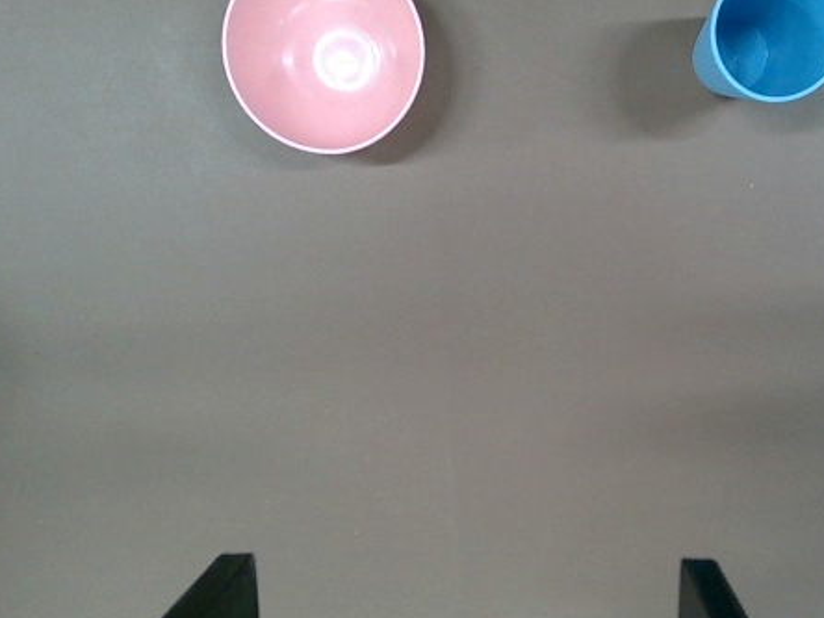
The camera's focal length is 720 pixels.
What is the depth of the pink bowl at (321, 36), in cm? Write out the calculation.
Real size ≈ 13.4 cm
Opposite edges: (223, 47), (424, 47)
Size in pixels = 424 − 223 = 201 px
Distance from the camera = focal length × real size / size in pixels = 720 × 13.4 / 201 = 48.0 cm
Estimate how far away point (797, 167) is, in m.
0.541
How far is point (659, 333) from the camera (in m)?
0.566
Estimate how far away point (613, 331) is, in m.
0.566
